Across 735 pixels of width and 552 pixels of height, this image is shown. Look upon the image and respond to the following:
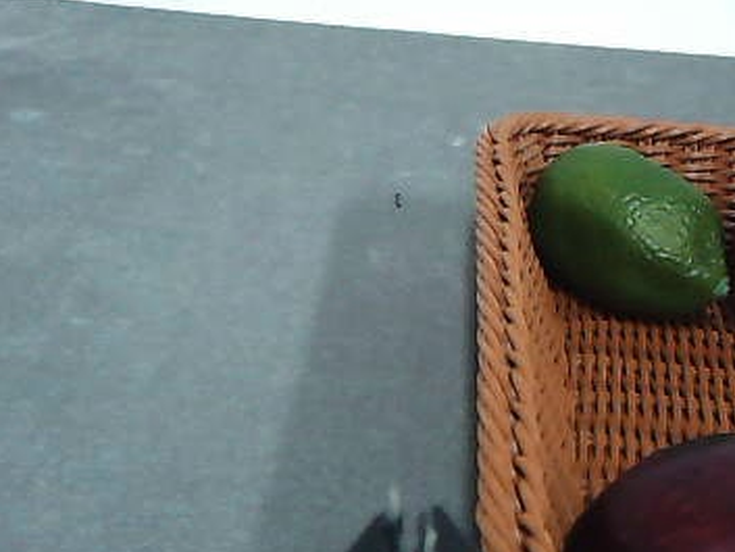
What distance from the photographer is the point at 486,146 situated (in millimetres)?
374

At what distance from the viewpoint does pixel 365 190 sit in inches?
18.95

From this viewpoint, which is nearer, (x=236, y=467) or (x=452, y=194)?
(x=236, y=467)

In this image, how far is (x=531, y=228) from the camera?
1.232ft

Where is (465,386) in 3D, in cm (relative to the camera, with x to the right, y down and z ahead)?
(3.6, 4.1, 34.5)

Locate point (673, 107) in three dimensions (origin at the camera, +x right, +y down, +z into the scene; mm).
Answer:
(199, -110, 609)

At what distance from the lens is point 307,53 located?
2.189 ft

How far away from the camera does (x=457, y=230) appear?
17.66 inches

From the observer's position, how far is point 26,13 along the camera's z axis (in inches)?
27.96

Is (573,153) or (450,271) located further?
(450,271)

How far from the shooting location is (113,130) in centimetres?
53.2

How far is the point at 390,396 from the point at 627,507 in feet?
0.46

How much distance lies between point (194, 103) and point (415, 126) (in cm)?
13.2

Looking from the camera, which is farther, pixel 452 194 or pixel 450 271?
pixel 452 194

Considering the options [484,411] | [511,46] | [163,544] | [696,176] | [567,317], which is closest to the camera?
[484,411]

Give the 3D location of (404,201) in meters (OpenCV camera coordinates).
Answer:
(0.019, -0.038, 0.473)

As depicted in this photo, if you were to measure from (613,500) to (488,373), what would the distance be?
48mm

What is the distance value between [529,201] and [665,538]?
20.4 cm

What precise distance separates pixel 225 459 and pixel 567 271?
15.1cm

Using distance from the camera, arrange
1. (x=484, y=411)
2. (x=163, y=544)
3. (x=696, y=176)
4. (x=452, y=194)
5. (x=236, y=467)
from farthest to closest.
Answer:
(x=452, y=194) > (x=696, y=176) > (x=236, y=467) > (x=163, y=544) > (x=484, y=411)

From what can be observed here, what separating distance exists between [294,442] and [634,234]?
0.470ft

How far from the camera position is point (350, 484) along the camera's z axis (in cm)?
29.9

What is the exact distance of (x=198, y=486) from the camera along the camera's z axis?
0.30 meters
